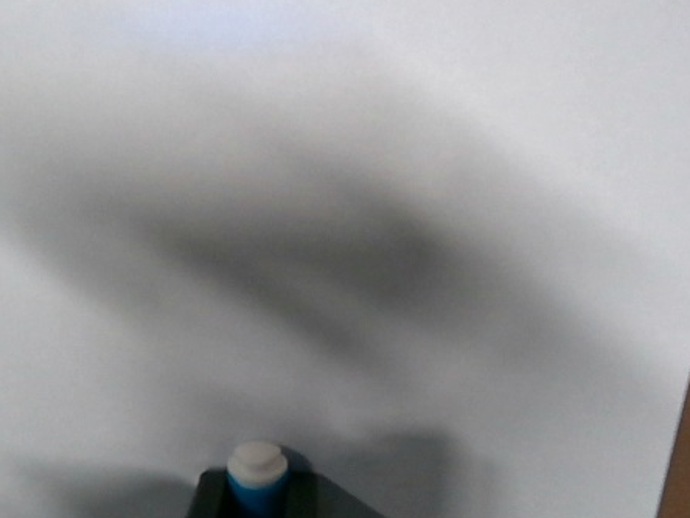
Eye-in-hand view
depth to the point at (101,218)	0.14 m
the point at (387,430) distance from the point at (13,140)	0.12 m
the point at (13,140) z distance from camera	0.14 m
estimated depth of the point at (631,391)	0.15 m
